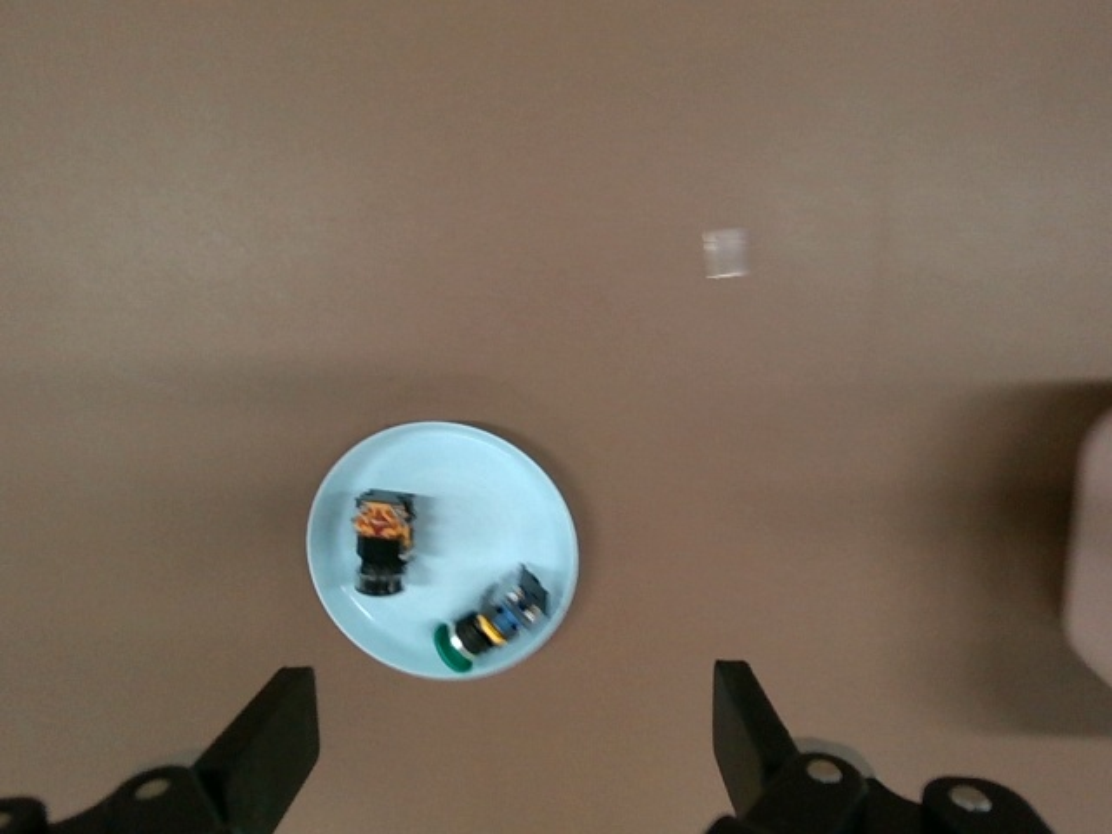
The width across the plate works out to 18.7 cm.
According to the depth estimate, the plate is 46.9 cm from the camera.
